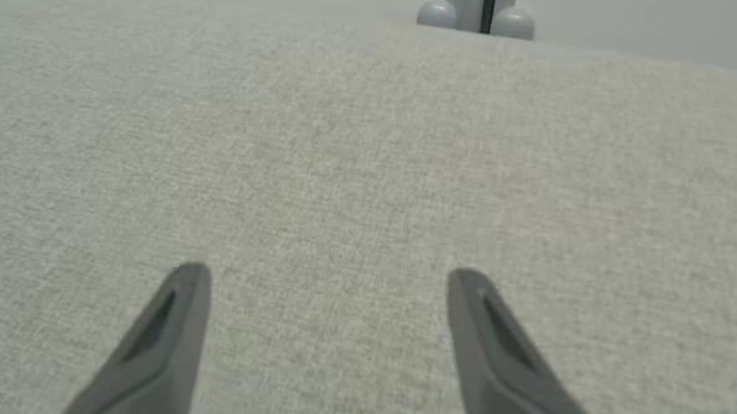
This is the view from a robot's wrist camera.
- distance camera to the spot at pixel (275, 409) (cm): 14.5
- the spot at pixel (161, 314) distance to camera (cm): 9.1
- the spot at pixel (599, 237)–the spot at pixel (275, 409) distance (cm): 11.2
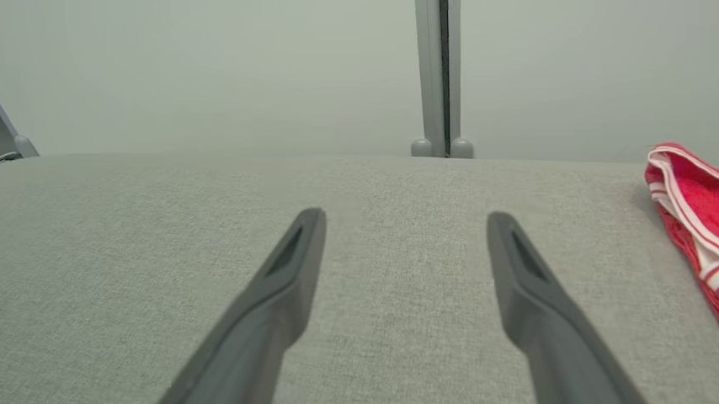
- distance camera to the spot at pixel (672, 189) (cm): 27.0
- the spot at pixel (551, 53) distance to camera (cm): 57.1
- the spot at pixel (173, 30)–the spot at pixel (551, 53) distance (cm): 63.0
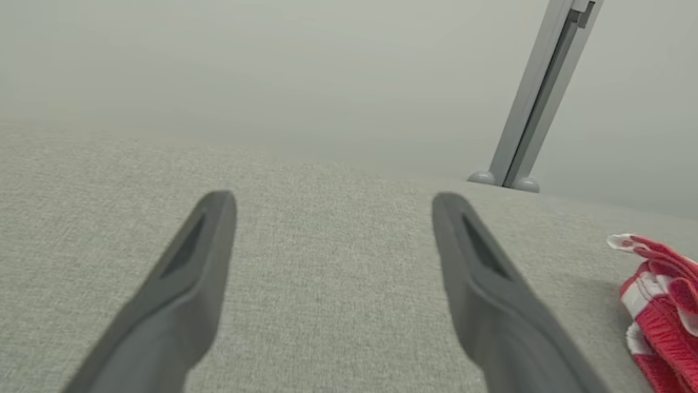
- distance camera to the spot at pixel (378, 316) (cm): 28.4
- the spot at pixel (425, 142) distance to camera (cm): 74.7
- the spot at pixel (425, 142)–the spot at pixel (302, 182) distance (cm): 37.7
